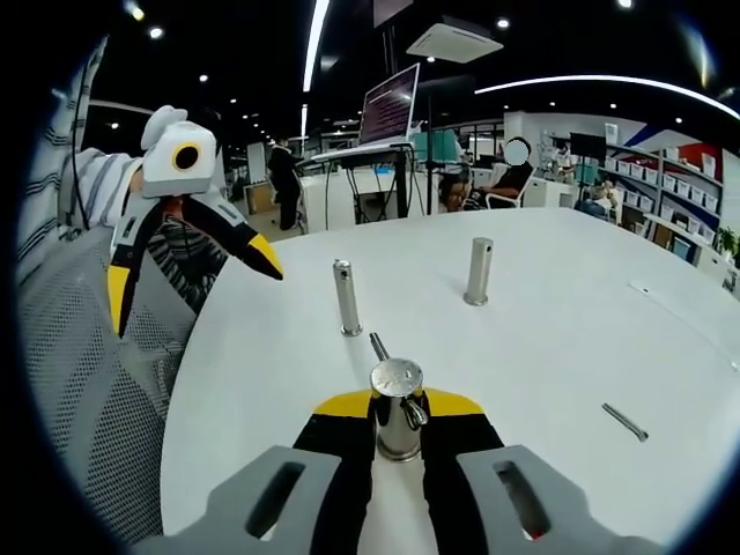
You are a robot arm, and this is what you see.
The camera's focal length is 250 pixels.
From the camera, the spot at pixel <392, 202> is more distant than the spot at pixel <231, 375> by 204 centimetres.
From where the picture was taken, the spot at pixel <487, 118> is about 460 centimetres away.
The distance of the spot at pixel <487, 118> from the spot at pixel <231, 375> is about 654 centimetres.
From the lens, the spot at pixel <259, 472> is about 4 centimetres away.
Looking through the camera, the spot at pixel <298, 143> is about 471 centimetres away.
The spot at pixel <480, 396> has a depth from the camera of 14 centimetres.
